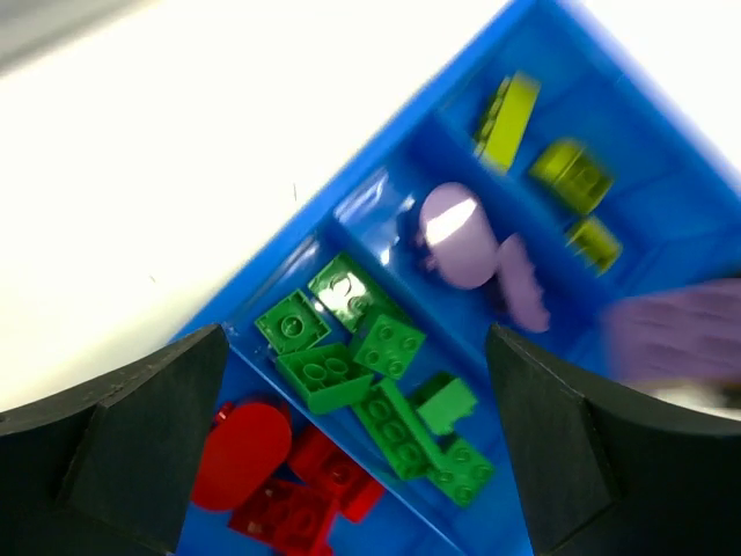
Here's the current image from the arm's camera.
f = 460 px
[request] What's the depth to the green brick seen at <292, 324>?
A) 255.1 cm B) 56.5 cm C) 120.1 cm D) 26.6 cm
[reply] D
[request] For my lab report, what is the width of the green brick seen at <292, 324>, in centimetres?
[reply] 3.2 cm
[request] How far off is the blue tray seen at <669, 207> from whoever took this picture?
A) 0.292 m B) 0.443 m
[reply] A
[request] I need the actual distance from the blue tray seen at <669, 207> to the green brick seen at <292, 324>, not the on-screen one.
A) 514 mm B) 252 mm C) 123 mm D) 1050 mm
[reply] B
